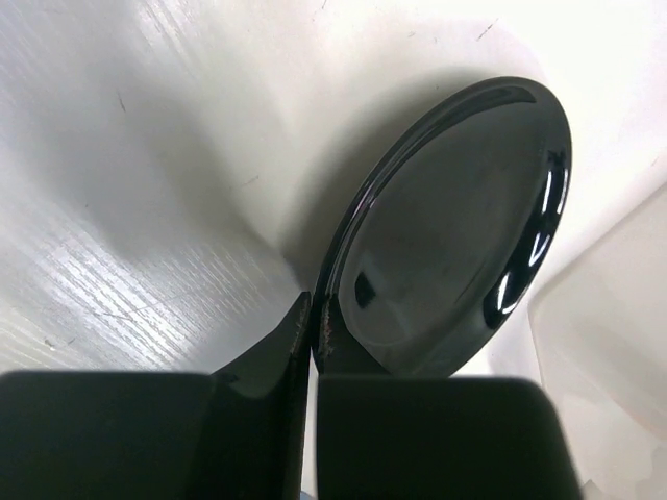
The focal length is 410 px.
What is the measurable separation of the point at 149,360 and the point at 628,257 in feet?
0.92

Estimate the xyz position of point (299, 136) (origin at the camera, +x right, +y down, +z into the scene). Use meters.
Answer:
(-0.011, -0.038, 0.135)

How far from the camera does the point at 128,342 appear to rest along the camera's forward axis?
0.14 m

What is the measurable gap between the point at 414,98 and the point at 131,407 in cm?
14.3

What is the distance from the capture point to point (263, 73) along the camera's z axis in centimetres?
12.0

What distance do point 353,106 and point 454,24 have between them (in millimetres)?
47

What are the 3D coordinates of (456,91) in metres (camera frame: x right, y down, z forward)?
(0.047, -0.062, 0.156)

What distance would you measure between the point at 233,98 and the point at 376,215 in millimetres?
65

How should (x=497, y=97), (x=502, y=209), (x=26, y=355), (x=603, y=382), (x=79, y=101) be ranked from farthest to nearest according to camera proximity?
(x=603, y=382), (x=502, y=209), (x=497, y=97), (x=26, y=355), (x=79, y=101)

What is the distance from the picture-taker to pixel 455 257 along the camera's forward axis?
0.634ft

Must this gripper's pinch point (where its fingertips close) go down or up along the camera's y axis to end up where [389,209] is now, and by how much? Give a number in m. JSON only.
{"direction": "up", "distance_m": 0.033}

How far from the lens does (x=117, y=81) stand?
103 millimetres

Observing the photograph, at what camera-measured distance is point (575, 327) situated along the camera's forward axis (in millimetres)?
250

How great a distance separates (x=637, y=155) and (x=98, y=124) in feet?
0.93

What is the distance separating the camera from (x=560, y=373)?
280mm

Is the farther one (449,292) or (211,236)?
(449,292)

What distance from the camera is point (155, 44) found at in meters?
0.10

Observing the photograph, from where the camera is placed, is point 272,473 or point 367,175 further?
point 367,175

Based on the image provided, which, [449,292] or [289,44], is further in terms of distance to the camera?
[449,292]

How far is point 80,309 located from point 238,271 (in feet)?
0.17

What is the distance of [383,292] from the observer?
0.18 meters

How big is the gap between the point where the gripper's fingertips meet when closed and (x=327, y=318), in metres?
0.03

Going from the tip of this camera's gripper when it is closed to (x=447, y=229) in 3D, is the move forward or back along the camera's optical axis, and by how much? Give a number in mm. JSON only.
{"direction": "forward", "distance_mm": 30}

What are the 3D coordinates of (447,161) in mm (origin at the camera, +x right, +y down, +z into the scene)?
(44, -36, 158)

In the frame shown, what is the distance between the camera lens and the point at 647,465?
0.714ft

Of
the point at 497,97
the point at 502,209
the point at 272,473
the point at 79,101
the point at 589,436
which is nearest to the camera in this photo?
the point at 272,473

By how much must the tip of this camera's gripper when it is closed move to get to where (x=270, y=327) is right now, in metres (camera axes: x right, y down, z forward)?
(-0.020, 0.014, 0.021)
